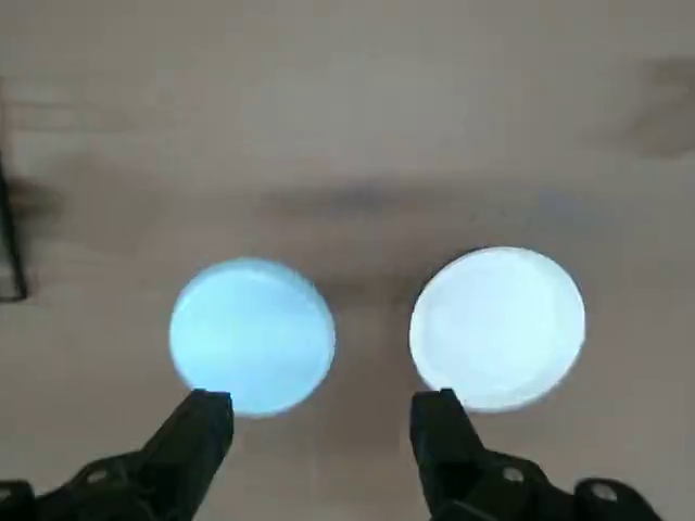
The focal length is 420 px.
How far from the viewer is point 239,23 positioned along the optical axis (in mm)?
385

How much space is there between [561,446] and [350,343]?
288 mm

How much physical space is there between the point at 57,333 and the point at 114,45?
31.2 centimetres

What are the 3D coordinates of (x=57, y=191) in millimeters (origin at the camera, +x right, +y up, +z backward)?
(-300, 75, -424)

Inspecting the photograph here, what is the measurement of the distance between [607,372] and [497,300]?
163 mm

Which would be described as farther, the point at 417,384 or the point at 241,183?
the point at 417,384

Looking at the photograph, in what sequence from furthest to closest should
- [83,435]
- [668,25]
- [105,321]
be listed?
[83,435] > [105,321] > [668,25]

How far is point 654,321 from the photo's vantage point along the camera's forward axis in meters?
0.46

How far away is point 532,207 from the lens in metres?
0.43

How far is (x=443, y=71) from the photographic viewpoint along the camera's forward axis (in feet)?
1.29

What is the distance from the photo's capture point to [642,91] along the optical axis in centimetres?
39.8

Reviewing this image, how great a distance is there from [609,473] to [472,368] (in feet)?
0.78

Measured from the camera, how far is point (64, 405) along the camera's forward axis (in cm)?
48.8

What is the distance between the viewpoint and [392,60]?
392mm

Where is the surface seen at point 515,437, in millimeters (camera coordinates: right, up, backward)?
(196, -206, -497)

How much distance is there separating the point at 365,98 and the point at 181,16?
18.4 centimetres

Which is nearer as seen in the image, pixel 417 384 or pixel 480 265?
pixel 480 265

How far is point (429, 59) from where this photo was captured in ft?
1.28

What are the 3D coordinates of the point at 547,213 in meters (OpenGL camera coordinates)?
(0.201, 0.053, -0.428)

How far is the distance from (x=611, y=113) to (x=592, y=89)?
31mm

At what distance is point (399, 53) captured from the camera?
1.281 feet

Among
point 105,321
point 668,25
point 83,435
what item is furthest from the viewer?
point 83,435
